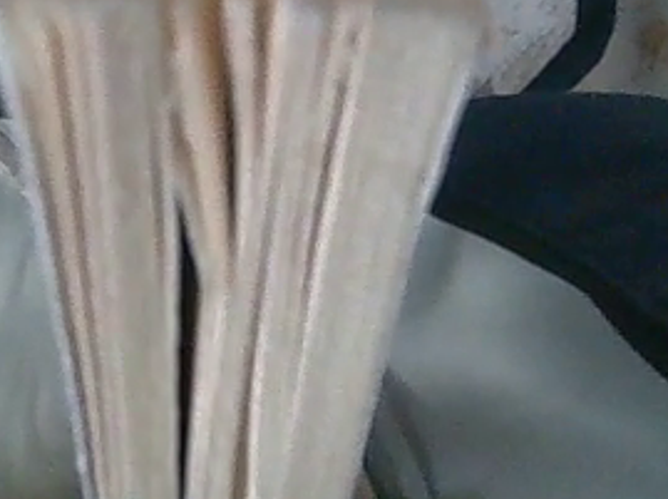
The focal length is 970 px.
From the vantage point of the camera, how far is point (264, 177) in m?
0.05

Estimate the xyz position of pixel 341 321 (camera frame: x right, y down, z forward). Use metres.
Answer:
(0.000, 0.004, 0.051)

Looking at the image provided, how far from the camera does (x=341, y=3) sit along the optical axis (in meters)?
0.04

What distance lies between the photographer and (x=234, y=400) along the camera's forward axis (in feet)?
0.17

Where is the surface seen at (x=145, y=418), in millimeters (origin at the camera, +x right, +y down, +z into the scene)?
(-10, 9, 51)

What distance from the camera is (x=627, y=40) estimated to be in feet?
1.17

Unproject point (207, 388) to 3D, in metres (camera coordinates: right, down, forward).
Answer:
(-0.007, 0.007, 0.051)

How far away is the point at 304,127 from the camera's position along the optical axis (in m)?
0.05

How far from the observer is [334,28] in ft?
0.15

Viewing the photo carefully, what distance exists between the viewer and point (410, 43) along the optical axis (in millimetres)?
46

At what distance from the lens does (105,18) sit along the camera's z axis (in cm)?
4.2

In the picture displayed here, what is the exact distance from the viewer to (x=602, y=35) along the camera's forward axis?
1.197 ft
